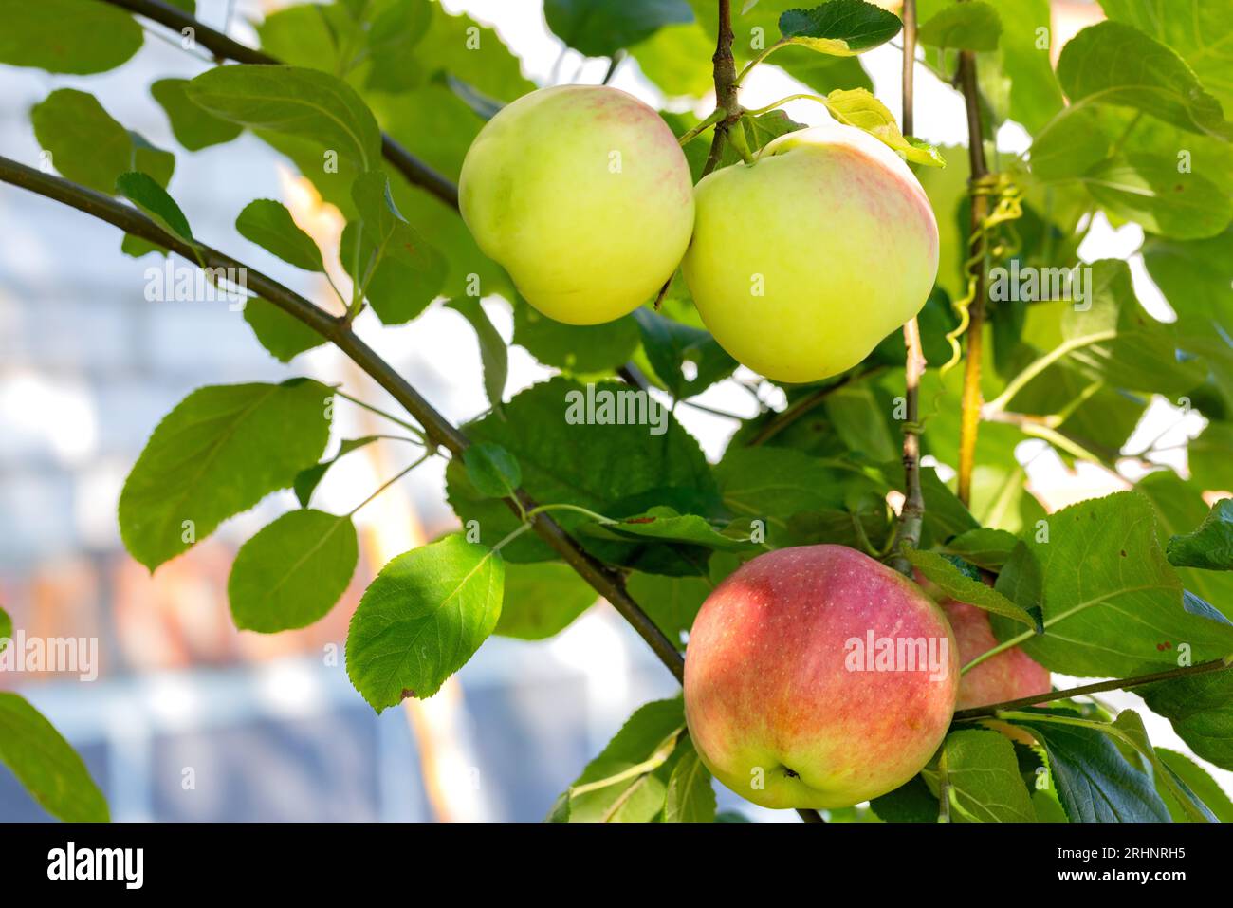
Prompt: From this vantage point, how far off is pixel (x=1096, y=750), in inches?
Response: Approximately 18.2 in.

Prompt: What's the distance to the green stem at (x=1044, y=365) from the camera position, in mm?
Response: 571 mm, roughly.

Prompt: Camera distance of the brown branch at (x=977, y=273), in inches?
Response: The brown branch at (x=977, y=273) sits about 22.2 in away.

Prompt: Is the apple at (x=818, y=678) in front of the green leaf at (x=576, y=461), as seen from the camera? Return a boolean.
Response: True

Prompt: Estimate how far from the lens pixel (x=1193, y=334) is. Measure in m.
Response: 0.583 m, roughly.

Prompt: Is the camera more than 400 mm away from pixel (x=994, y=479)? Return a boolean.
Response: True

